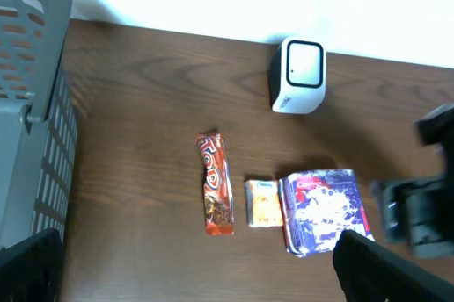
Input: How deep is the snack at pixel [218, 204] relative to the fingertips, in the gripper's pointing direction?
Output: ~297 mm.
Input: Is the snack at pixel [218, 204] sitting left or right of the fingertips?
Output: Right.
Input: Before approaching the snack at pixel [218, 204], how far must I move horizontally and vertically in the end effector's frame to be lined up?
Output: Right 37 mm, down 216 mm.
